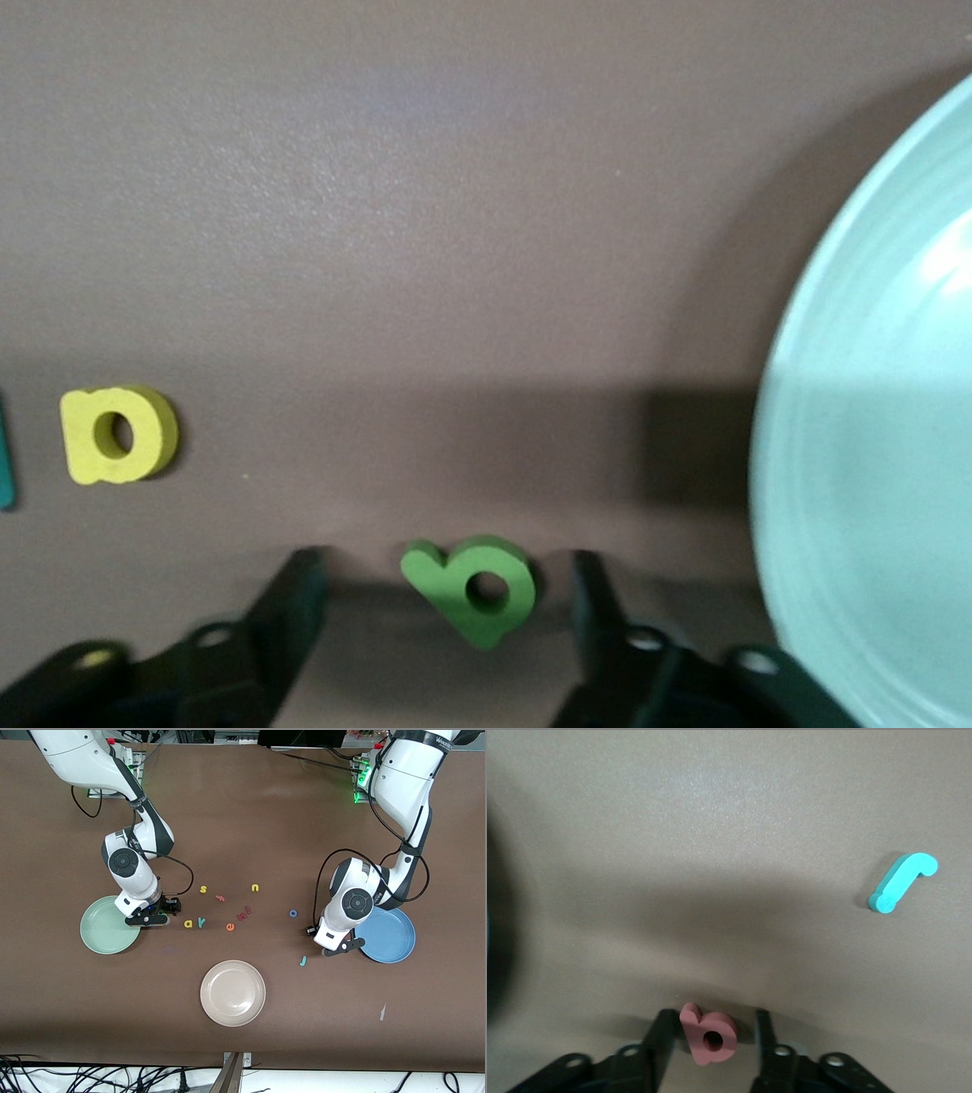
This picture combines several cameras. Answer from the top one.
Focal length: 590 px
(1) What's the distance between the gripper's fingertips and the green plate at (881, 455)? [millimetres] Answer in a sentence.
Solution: Right now, the green plate at (881, 455) is 115 mm from the gripper tips.
